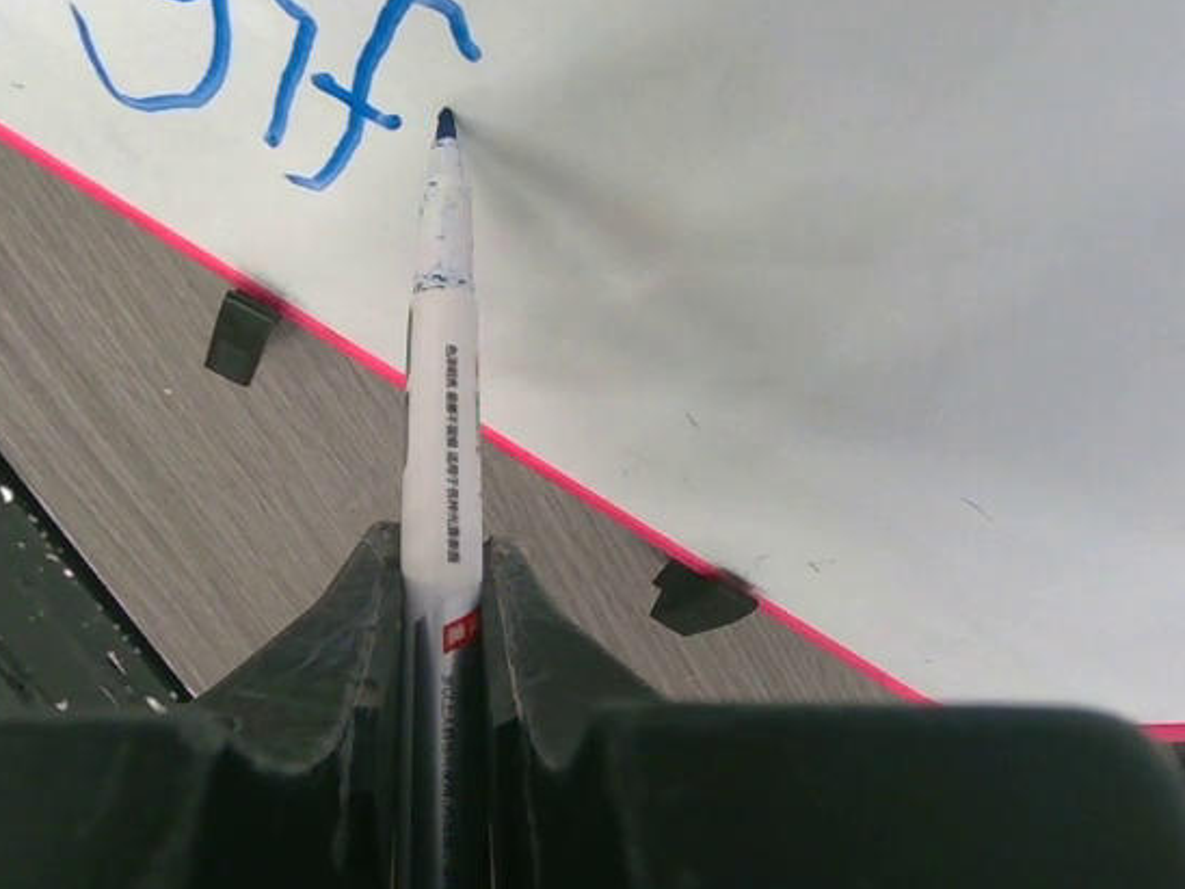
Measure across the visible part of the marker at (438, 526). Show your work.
Real size ≈ 1.0 cm
Opposite edges: (401, 526), (481, 526)
Size in pixels = 481 − 401 = 80 px
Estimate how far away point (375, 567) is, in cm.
12.3
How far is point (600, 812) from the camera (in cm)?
4.1
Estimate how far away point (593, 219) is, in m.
0.16
